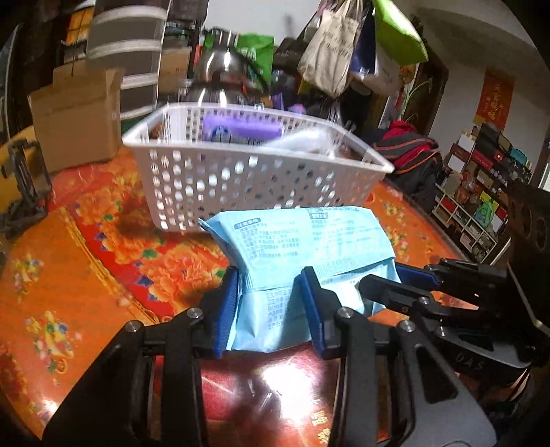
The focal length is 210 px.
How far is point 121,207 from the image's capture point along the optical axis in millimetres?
257

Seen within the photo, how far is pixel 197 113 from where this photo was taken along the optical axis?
0.32m

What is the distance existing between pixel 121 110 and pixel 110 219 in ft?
1.19

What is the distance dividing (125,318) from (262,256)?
0.502ft

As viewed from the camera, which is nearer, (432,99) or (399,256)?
(399,256)

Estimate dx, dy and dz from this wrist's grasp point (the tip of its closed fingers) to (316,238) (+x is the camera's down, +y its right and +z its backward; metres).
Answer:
(-0.021, 0.032, -0.008)

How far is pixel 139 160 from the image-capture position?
0.16 m

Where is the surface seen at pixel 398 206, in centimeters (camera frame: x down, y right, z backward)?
(-2.5, 30.2, -42.8)

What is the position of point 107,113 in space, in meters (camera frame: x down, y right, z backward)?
(-0.205, -0.320, -0.286)

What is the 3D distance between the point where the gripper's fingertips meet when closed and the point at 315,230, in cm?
4.2

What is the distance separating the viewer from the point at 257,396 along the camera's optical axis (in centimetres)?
12.6

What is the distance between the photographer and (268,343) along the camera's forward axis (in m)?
0.10

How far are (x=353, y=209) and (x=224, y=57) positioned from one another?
0.41m

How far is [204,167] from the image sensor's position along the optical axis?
0.18m

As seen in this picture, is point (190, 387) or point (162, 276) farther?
point (162, 276)

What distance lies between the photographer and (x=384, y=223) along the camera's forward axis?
35.8 cm

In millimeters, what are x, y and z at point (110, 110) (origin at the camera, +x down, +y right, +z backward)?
(-217, -322, -294)

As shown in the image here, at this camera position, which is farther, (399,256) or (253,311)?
(399,256)

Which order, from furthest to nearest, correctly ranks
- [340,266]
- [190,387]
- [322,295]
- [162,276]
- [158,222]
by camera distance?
[158,222]
[162,276]
[340,266]
[322,295]
[190,387]

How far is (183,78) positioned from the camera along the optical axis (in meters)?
0.75

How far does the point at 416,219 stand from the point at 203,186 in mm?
454

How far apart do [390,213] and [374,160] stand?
0.642ft

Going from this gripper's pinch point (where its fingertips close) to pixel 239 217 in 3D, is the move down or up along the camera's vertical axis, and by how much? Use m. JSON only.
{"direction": "up", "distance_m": 0.035}

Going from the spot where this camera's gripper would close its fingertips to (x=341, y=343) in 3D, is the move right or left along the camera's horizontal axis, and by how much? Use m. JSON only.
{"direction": "right", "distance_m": 0.027}

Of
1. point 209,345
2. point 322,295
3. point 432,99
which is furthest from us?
point 432,99

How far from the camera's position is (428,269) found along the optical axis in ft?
0.45

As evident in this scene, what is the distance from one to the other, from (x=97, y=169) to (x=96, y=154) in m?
0.04
